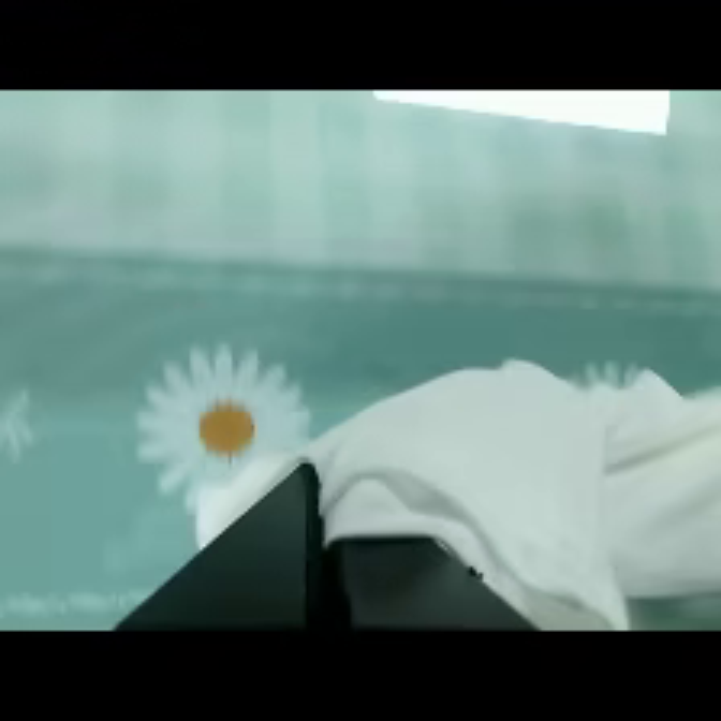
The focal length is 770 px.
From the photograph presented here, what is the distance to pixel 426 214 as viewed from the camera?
610 mm

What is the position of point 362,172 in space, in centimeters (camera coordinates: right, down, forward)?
(2.1, -15.7, 60.3)

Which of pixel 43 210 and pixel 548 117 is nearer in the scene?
pixel 43 210

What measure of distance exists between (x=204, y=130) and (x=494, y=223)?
0.783 ft

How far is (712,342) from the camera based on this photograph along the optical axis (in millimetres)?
660

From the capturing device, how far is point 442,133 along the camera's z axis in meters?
0.64

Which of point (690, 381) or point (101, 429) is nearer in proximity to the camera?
point (101, 429)

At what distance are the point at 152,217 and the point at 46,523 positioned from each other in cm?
21.9

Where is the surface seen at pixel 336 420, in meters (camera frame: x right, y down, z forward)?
(0.000, 0.033, 0.541)

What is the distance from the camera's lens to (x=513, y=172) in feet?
2.11

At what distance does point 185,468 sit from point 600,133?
46.5 centimetres

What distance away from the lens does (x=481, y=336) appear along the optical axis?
59.4cm

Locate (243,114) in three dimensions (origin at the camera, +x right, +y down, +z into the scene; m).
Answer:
(-0.070, -0.197, 0.588)

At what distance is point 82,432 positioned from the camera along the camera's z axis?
0.49m

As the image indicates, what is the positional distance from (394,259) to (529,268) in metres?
0.12

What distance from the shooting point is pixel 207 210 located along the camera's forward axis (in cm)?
55.7

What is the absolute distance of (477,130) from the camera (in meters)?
0.65

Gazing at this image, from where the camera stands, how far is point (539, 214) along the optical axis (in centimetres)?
64.0

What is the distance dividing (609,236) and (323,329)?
274 mm

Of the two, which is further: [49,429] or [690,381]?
[690,381]

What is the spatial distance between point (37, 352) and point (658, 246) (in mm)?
510
